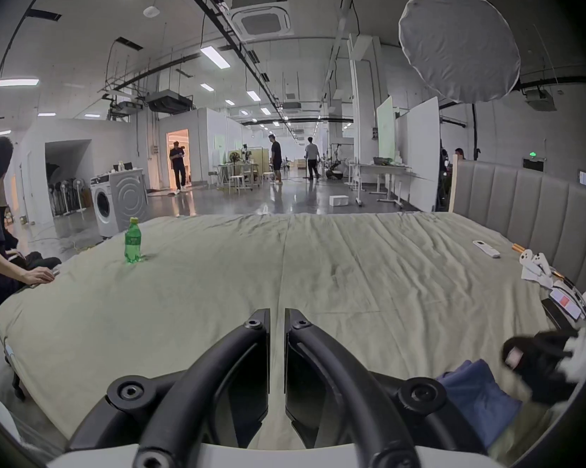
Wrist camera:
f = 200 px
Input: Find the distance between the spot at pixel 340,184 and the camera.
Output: about 5.90 meters
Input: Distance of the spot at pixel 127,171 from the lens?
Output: about 1.86 meters
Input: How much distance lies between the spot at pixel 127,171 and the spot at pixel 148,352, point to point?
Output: about 2.61 meters
